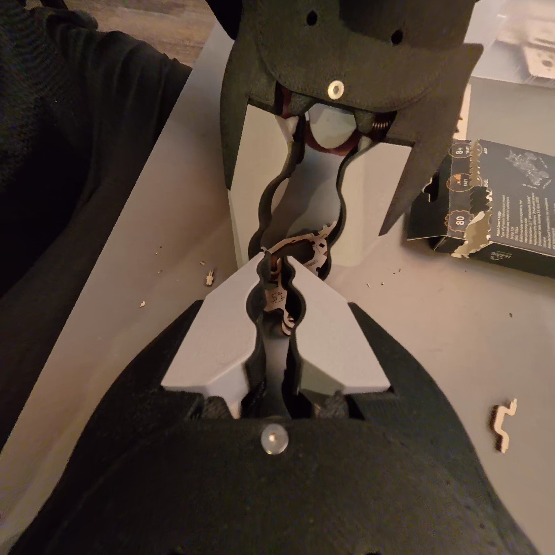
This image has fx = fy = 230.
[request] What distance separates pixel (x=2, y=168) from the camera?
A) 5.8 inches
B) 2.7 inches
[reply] A
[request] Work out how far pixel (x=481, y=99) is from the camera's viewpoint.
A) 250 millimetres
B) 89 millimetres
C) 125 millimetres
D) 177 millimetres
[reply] A
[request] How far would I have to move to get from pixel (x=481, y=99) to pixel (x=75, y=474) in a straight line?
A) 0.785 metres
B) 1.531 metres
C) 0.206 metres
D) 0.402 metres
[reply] D
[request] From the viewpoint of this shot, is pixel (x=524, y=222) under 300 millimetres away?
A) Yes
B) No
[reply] A
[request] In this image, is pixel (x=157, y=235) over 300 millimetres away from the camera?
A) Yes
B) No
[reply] B
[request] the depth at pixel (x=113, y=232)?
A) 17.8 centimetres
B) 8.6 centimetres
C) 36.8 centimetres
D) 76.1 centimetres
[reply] A
